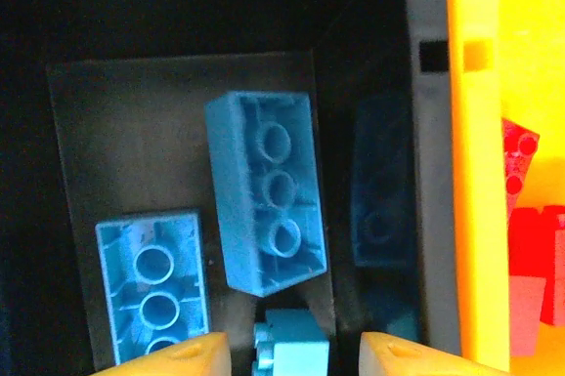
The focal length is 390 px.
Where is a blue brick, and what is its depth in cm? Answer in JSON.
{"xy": [261, 144], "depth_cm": 11.5}
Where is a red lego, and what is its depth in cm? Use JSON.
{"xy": [549, 250], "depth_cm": 14.6}
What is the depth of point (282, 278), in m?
0.121
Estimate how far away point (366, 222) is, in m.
0.115
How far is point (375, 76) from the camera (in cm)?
9.7
